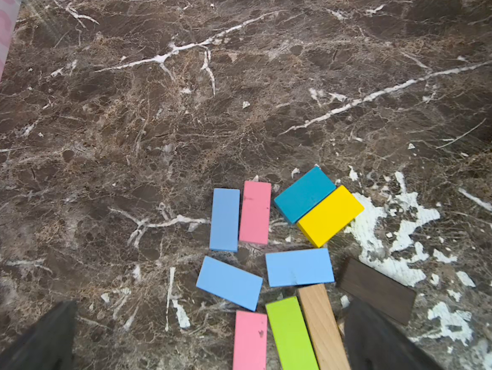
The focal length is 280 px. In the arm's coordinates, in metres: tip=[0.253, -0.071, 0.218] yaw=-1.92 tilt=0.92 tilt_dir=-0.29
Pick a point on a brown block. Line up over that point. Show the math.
Brown block: pixel (369, 285)
Where the gripper would land: (228, 305)
Error right in the image ≈ 0.130 m
Error up in the image ≈ 0.015 m
Image right, in the arm's axes = (cos(yaw), sin(yaw)) = (cos(-1.92), sin(-1.92)) = (-0.342, -0.940)
Image up, in the arm's axes = (-sin(yaw), cos(yaw)) = (0.940, -0.342)
Move = error right × image right + error up × image up = 0.130 × (-0.342, -0.940) + 0.015 × (0.940, -0.342) = (-0.030, -0.127) m
Target = tip + move = (0.253, -0.071) + (-0.030, -0.127) = (0.223, -0.198) m
Length of the move = √((-0.030)² + (-0.127)²) = 0.130 m
Lined up before moving (within 0.02 m)? 0.130 ≥ 0.02, so no
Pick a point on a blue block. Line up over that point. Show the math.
Blue block: pixel (223, 280)
Where the gripper would land: (228, 305)
Error right in the image ≈ -0.004 m
Error up in the image ≈ 0.021 m
Image right, in the arm's axes = (cos(yaw), sin(yaw)) = (cos(-1.92), sin(-1.92)) = (-0.342, -0.940)
Image up, in the arm's axes = (-sin(yaw), cos(yaw)) = (0.940, -0.342)
Move = error right × image right + error up × image up = -0.004 × (-0.342, -0.940) + 0.021 × (0.940, -0.342) = (0.021, -0.003) m
Target = tip + move = (0.253, -0.071) + (0.021, -0.003) = (0.274, -0.074) m
Length of the move = √(0.021² + (-0.003)²) = 0.021 m
Lined up before moving (within 0.02 m)? 0.021 ≥ 0.02, so no
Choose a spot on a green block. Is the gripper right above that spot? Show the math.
Green block: pixel (299, 363)
Where the gripper would land: (228, 305)
Error right in the image ≈ 0.060 m
Error up in the image ≈ -0.042 m
Image right, in the arm's axes = (cos(yaw), sin(yaw)) = (cos(-1.92), sin(-1.92)) = (-0.342, -0.940)
Image up, in the arm's axes = (-sin(yaw), cos(yaw)) = (0.940, -0.342)
Move = error right × image right + error up × image up = 0.060 × (-0.342, -0.940) + (-0.042) × (0.940, -0.342) = (-0.060, -0.042) m
Target = tip + move = (0.253, -0.071) + (-0.060, -0.042) = (0.193, -0.113) m
Length of the move = √((-0.060)² + (-0.042)²) = 0.073 m
Lined up (within 0.02 m)? 0.073 ≥ 0.02, so no
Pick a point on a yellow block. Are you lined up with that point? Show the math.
Yellow block: pixel (338, 209)
Where the gripper would land: (228, 305)
Error right in the image ≈ 0.114 m
Error up in the image ≈ 0.081 m
Image right, in the arm's axes = (cos(yaw), sin(yaw)) = (cos(-1.92), sin(-1.92)) = (-0.342, -0.940)
Image up, in the arm's axes = (-sin(yaw), cos(yaw)) = (0.940, -0.342)
Move = error right × image right + error up × image up = 0.114 × (-0.342, -0.940) + 0.081 × (0.940, -0.342) = (0.037, -0.135) m
Target = tip + move = (0.253, -0.071) + (0.037, -0.135) = (0.290, -0.206) m
Length of the move = √(0.037² + (-0.135)²) = 0.140 m
Lined up (within 0.02 m)? 0.140 ≥ 0.02, so no
